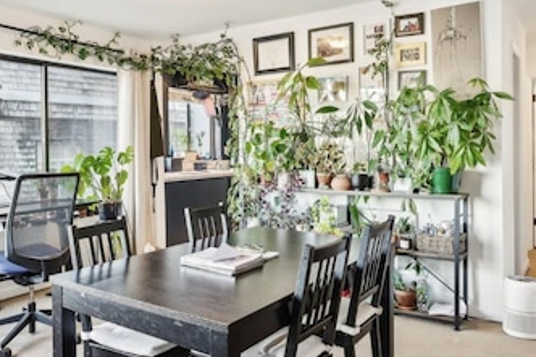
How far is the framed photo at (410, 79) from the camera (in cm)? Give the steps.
Edge pixels: (397, 80), (427, 78)
Actual size ≈ 24.0 cm
Size in pixels = √((427 − 397)² + (80 − 78)²) = 30 px
Focal length ≈ 500 px
Distance from the camera = focal length × actual size / size in pixels = 500 × 24.0 / 30 = 400.0 cm
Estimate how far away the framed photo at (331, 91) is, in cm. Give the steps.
Edge pixels: (318, 90), (348, 90)
Actual size ≈ 26.6 cm
Size in pixels = 348 − 318 = 30 px
Distance from the camera = focal length × actual size / size in pixels = 500 × 26.6 / 30 = 443.3 cm
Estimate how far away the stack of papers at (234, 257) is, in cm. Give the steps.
Edge pixels: (179, 260), (277, 255)
Actual size ≈ 43.0 cm
Size in pixels = √((277 − 179)² + (260 − 255)²) = 98 px
Distance from the camera = focal length × actual size / size in pixels = 500 × 43.0 / 98 = 219.4 cm
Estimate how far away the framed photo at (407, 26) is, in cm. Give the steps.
Edge pixels: (394, 24), (424, 24)
Actual size ≈ 24.8 cm
Size in pixels = 424 − 394 = 30 px
Distance from the camera = focal length × actual size / size in pixels = 500 × 24.8 / 30 = 413.3 cm
